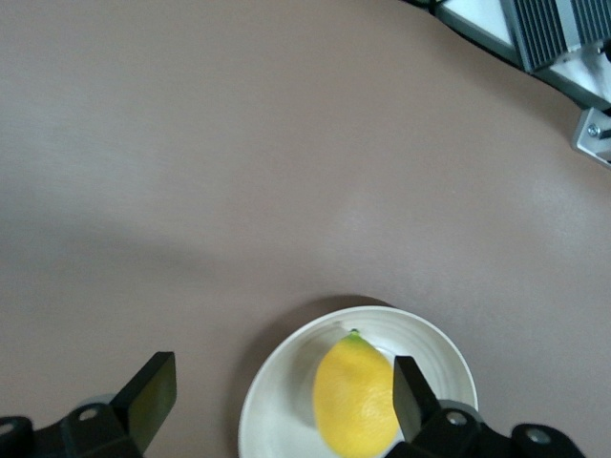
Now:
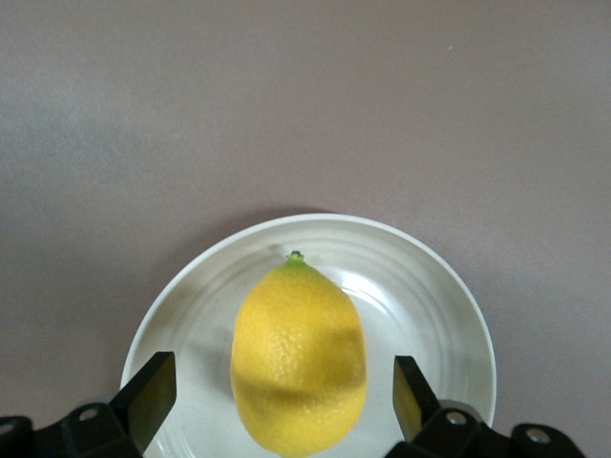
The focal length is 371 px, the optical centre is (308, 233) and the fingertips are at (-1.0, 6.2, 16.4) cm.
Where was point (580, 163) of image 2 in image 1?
[537, 266]
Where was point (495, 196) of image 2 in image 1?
[481, 288]
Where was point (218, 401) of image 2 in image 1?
[294, 422]
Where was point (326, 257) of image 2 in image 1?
[370, 328]
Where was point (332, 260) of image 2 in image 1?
[373, 330]
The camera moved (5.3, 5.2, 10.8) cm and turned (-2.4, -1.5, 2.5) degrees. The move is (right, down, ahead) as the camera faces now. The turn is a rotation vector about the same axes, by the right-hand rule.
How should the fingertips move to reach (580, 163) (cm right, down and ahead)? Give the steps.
Same point in image 1: (537, 266)
Lens distortion: small
Corrected for the turn = (537, 266) rotated by (2.4, 1.5, -2.5) degrees = (551, 240)
Shift in y = 240 - 163 = 77 px
Pixels from centre = 240 - 233 = 7 px
Depth = (focal length * move down - pixels from centre * move ahead) / shift = (371 * 5.2 - 7 * 10.8) / 77 = (1929.2 - 75.6) / 77 = 1853.6 / 77 = 24.1 cm
Right of the camera: about 17.9 cm
Down from the camera: about -4.6 cm
Offset = (right, down, depth) - fingertips = (17.9, -4.6, 24.1) - (-1.0, 6.2, 16.4) = (18.9, -10.8, 7.7) cm
Between the fingers? no
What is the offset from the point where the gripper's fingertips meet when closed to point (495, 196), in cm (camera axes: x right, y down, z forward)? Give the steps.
Same point in image 1: (481, 288)
Lens distortion: small
Corrected for the turn = (481, 288) rotated by (2.4, 1.5, -2.5) degrees = (494, 265)
Shift in y = 265 - 196 = 69 px
Pixels from centre = 265 - 233 = 32 px
Depth = (focal length * move down - pixels from centre * move ahead) / shift = (371 * 5.2 - 32 * 10.8) / 69 = (1929.2 - 345.6) / 69 = 1583.6 / 69 = 23.0 cm
Right of the camera: about 11.8 cm
Down from the camera: about -2.3 cm
Offset = (right, down, depth) - fingertips = (11.8, -2.3, 23.0) - (-1.0, 6.2, 16.4) = (12.8, -8.5, 6.6) cm
Between the fingers? no
